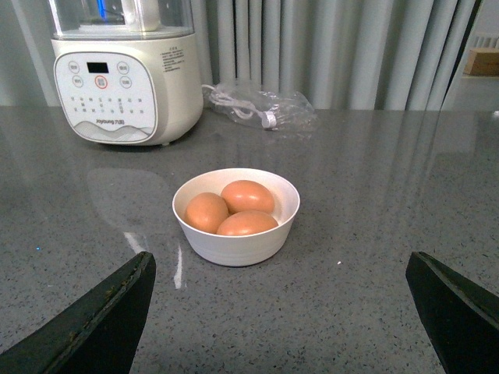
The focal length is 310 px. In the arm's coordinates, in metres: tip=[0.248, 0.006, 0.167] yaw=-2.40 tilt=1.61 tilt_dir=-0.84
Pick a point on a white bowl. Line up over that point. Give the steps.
White bowl: at (248, 249)
Going straight down, the gripper lands: below the image
Offset right in the image: about -0.013 m
Offset up in the image: about 0.125 m
Image right, in the arm's axes = (cos(yaw), sin(yaw)) = (cos(-2.40), sin(-2.40)) = (-0.737, -0.675)
Image up, in the arm's axes = (-sin(yaw), cos(yaw)) = (0.675, -0.737)
Move = offset right * image right + offset up * image up = -0.013 * (-0.737, -0.675) + 0.125 * (0.675, -0.737) = (0.094, -0.083) m
New position = tip + move = (0.248, 0.006) + (0.094, -0.083) = (0.342, -0.077) m
Length of the move = sqrt(0.094^2 + (-0.083)^2) = 0.125 m
Lined up before moving (within 0.02 m)? 0.125 >= 0.02, so no
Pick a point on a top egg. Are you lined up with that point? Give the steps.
Top egg: at (243, 195)
Going straight down, the gripper lands: below the image
Offset right in the image: about -0.016 m
Offset up in the image: about 0.194 m
Image right, in the arm's axes = (cos(yaw), sin(yaw)) = (cos(-2.40), sin(-2.40)) = (-0.737, -0.675)
Image up, in the arm's axes = (-sin(yaw), cos(yaw)) = (0.675, -0.737)
Move = offset right * image right + offset up * image up = -0.016 * (-0.737, -0.675) + 0.194 * (0.675, -0.737) = (0.143, -0.132) m
New position = tip + move = (0.248, 0.006) + (0.143, -0.132) = (0.391, -0.126) m
Length of the move = sqrt(0.143^2 + (-0.132)^2) = 0.195 m
Lined up (within 0.02 m)? 0.195 >= 0.02, so no
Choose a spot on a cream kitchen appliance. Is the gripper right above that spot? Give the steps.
Cream kitchen appliance: at (127, 64)
Going straight down, the gripper lands: below the image
Offset right in the image: about -0.173 m
Offset up in the image: about 0.372 m
Image right, in the arm's axes = (cos(yaw), sin(yaw)) = (cos(-2.40), sin(-2.40)) = (-0.737, -0.675)
Image up, in the arm's axes = (-sin(yaw), cos(yaw)) = (0.675, -0.737)
Move = offset right * image right + offset up * image up = -0.173 * (-0.737, -0.675) + 0.372 * (0.675, -0.737) = (0.379, -0.157) m
New position = tip + move = (0.248, 0.006) + (0.379, -0.157) = (0.627, -0.151) m
Length of the move = sqrt(0.379^2 + (-0.157)^2) = 0.410 m
Lined up (within 0.02 m)? 0.410 >= 0.02, so no
